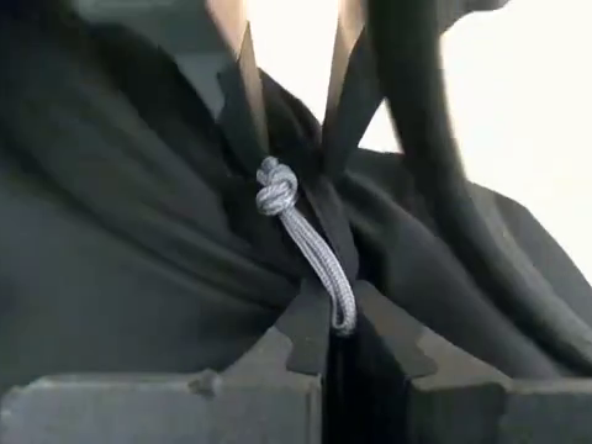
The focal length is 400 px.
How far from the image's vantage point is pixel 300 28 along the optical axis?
201 mm

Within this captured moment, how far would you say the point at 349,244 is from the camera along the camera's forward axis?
4.69 inches

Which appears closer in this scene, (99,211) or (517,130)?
(99,211)

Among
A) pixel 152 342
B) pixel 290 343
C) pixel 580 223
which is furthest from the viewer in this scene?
pixel 580 223

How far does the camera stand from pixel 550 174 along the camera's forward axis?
0.580 feet

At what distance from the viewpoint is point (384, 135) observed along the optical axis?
18.1 centimetres

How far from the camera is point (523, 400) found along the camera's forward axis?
0.034 meters

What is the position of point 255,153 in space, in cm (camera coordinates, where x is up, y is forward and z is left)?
(2.1, 12.2, 1.2)

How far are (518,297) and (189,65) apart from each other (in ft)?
0.390

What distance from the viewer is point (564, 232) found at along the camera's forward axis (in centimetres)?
16.8

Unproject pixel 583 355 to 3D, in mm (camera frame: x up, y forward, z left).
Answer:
(-39, 115, -84)

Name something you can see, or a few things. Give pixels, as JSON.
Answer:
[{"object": "knot", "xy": [274, 190]}]

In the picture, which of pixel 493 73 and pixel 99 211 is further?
pixel 493 73

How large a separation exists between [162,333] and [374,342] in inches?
2.77

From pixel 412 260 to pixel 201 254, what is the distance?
0.064 meters

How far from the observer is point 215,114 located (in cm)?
11.5

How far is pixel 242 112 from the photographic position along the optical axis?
0.113 m

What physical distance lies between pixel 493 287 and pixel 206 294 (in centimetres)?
9.0
